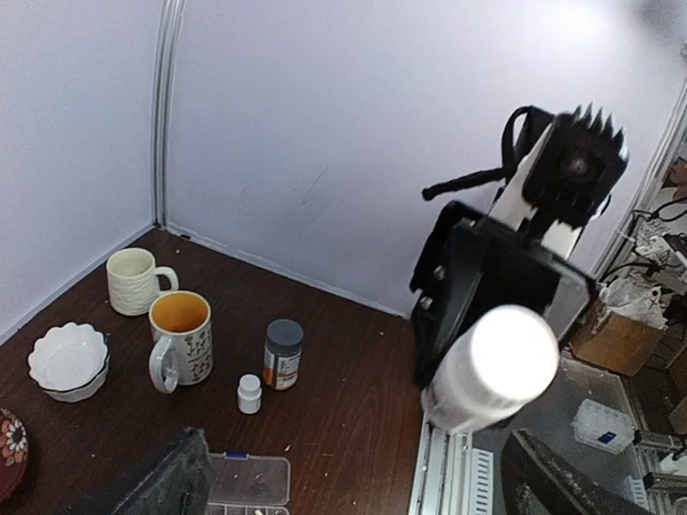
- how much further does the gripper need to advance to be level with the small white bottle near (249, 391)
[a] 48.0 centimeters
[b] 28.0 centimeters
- [b] 28.0 centimeters
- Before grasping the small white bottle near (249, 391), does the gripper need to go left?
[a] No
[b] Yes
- [b] Yes
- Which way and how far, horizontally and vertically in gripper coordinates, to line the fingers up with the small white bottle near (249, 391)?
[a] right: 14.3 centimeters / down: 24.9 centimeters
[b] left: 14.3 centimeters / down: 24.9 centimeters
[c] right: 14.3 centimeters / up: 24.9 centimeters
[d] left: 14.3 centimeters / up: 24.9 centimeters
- [b] left: 14.3 centimeters / down: 24.9 centimeters
